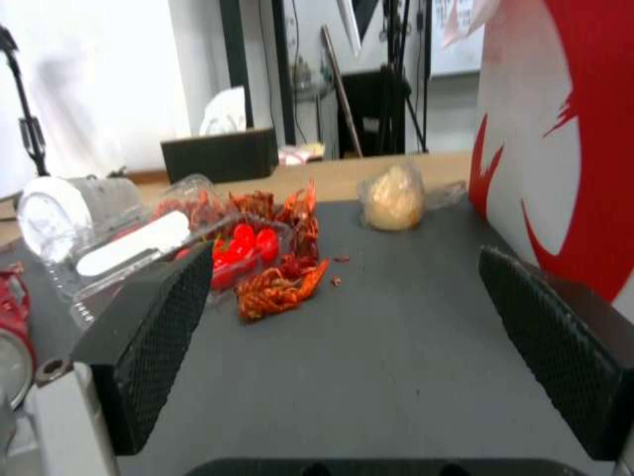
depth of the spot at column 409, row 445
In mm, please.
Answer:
179
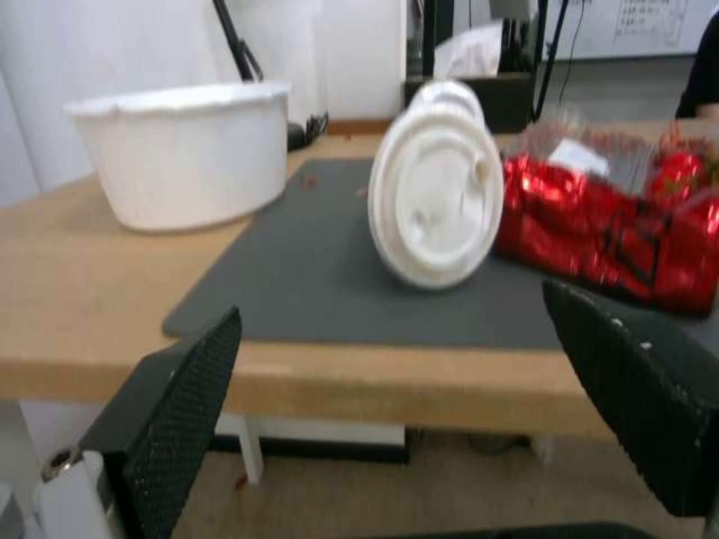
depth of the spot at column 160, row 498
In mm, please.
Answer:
74
